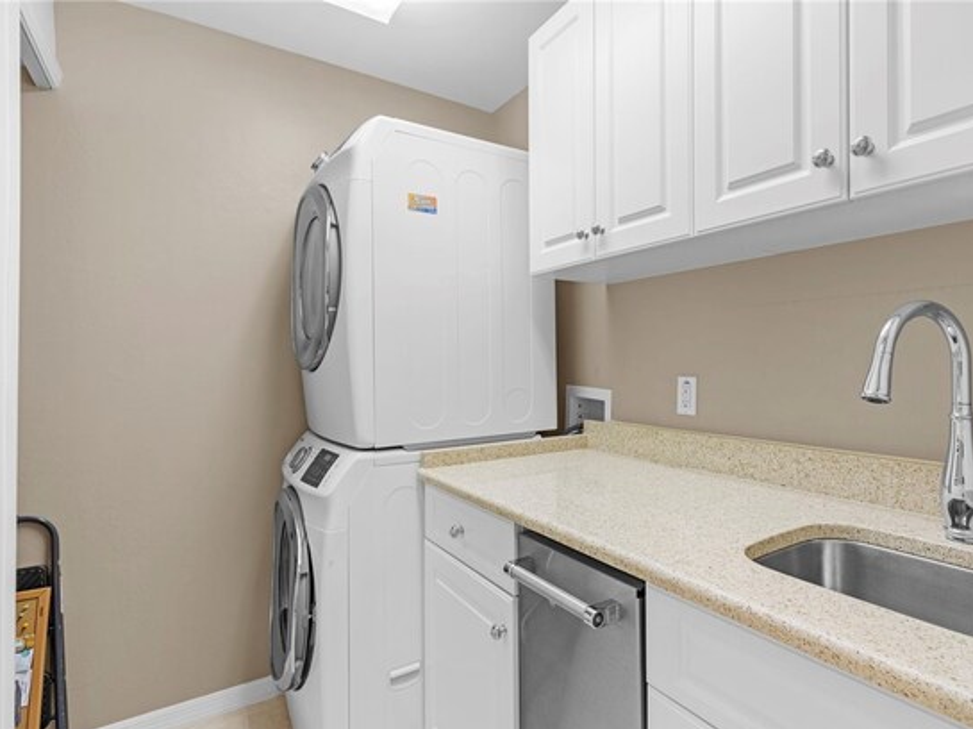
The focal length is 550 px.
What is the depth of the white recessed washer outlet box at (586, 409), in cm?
217.3
